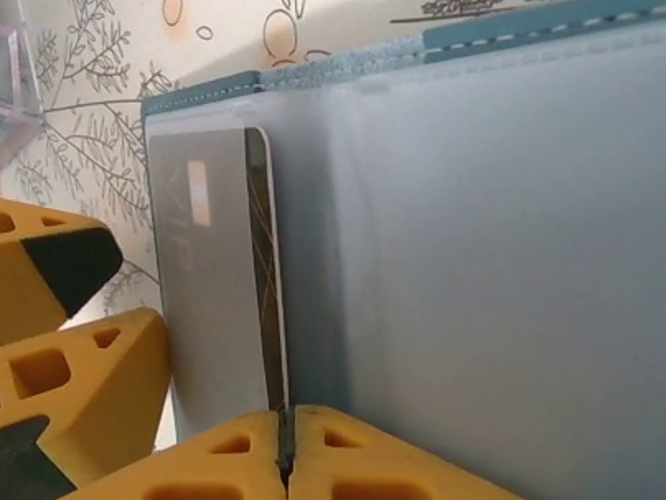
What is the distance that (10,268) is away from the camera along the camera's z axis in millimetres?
155

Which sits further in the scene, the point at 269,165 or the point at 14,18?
the point at 14,18

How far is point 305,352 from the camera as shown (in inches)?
3.92

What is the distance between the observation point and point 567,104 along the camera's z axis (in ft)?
0.209

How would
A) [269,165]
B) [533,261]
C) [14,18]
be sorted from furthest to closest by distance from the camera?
[14,18] → [269,165] → [533,261]

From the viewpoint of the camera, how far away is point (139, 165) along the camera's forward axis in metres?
0.165

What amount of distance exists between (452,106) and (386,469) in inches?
1.61

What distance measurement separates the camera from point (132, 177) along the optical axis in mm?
169

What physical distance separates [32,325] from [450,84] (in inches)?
5.44

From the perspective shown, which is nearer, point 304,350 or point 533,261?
point 533,261

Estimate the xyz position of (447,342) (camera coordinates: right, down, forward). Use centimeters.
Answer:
(1.3, 1.1, 7.8)

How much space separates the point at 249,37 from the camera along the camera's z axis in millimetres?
122

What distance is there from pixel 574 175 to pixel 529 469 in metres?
0.032

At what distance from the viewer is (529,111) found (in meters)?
0.067

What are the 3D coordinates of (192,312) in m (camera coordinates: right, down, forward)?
(-0.027, 0.012, 0.122)

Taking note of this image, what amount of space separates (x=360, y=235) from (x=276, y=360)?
27 millimetres

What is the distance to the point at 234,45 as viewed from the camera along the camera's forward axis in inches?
4.96

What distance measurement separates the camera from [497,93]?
0.069 meters

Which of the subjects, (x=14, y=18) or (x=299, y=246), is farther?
(x=14, y=18)

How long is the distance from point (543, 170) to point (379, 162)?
2.1 cm

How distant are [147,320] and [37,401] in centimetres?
2.9

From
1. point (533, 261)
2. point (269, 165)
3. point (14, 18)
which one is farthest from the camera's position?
point (14, 18)

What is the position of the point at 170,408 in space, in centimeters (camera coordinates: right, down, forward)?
(-4.3, 4.2, 17.2)
